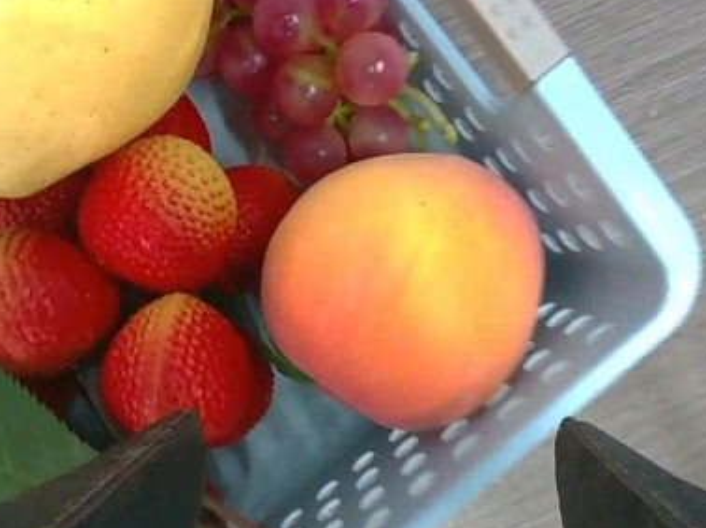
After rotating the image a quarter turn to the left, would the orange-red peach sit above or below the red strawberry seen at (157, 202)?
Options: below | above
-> above
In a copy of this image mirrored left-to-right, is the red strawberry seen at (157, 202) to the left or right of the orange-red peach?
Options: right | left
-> right
